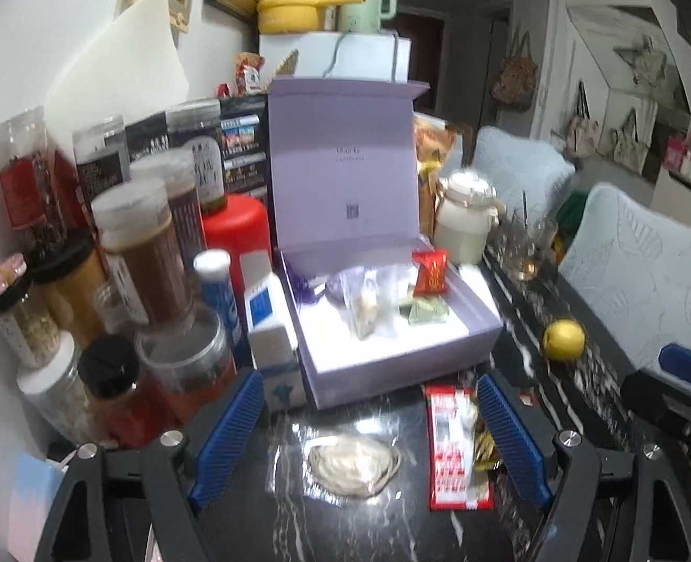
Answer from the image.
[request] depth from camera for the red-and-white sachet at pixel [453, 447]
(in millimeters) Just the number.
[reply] 265
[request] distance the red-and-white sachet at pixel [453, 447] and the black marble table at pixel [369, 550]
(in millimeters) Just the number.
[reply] 126
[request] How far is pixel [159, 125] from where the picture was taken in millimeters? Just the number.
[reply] 312
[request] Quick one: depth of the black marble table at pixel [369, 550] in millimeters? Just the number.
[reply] 195
